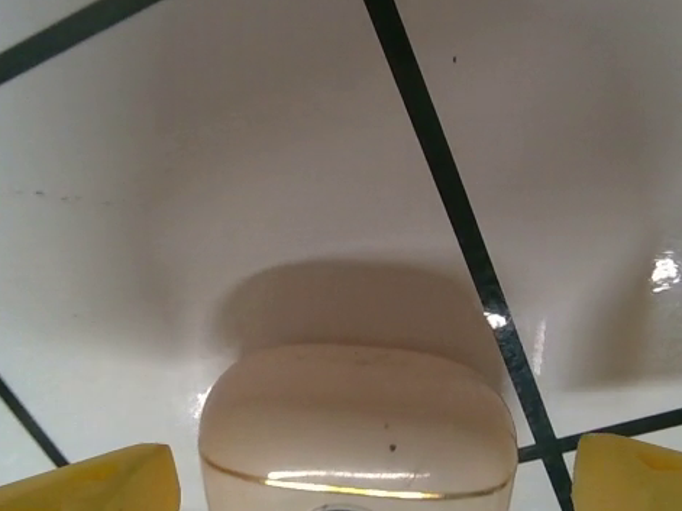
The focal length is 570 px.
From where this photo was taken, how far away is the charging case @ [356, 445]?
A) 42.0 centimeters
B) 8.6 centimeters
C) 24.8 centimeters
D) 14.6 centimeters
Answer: B
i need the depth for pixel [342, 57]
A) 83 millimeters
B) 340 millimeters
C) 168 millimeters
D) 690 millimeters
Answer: A
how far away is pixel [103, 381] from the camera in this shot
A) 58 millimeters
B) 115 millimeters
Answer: B
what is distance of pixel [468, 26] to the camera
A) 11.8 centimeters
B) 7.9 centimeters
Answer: B
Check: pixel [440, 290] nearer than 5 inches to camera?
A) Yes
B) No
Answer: A
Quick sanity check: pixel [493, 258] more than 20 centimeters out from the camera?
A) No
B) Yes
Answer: A
